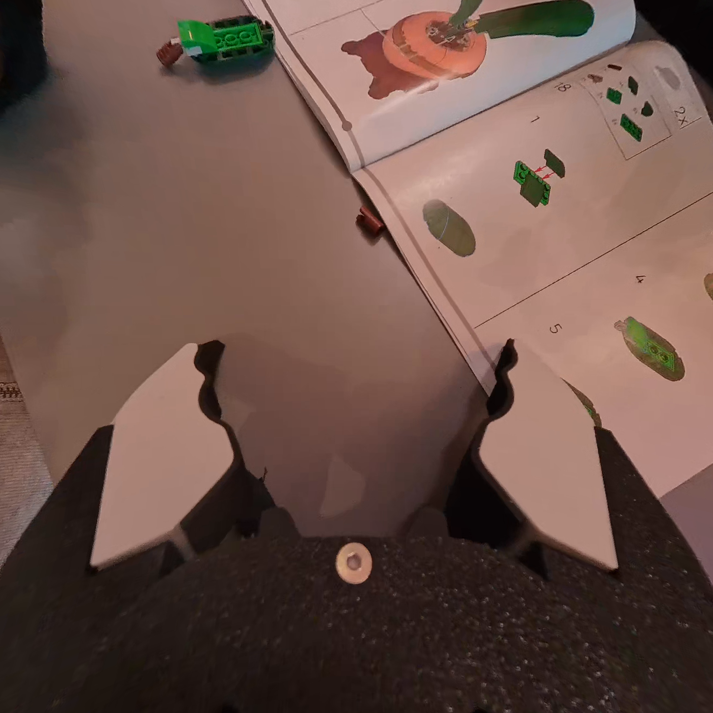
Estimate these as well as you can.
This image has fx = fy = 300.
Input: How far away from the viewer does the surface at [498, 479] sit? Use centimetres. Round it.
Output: 7 centimetres
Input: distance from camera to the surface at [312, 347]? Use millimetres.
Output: 136 millimetres
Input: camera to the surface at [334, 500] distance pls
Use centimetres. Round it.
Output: 12 centimetres
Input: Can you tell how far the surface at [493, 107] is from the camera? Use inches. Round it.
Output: 6 inches
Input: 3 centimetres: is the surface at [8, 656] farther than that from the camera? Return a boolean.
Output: true
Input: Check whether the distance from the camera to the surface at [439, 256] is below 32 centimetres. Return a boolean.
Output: true
